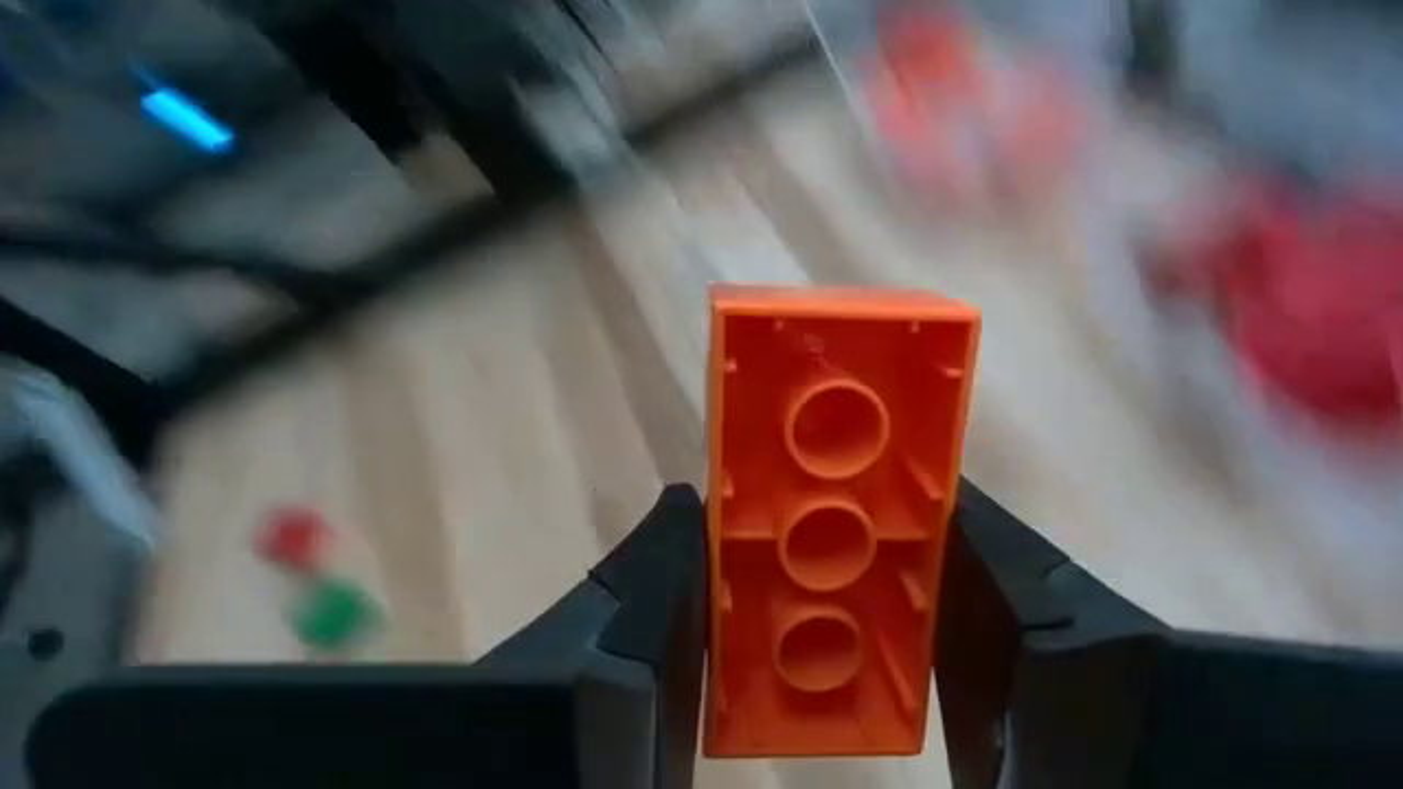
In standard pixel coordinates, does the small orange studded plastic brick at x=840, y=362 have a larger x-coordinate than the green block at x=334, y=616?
yes
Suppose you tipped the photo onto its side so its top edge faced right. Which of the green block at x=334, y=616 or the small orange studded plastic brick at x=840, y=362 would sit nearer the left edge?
the green block
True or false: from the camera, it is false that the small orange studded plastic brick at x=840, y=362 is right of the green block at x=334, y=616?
false
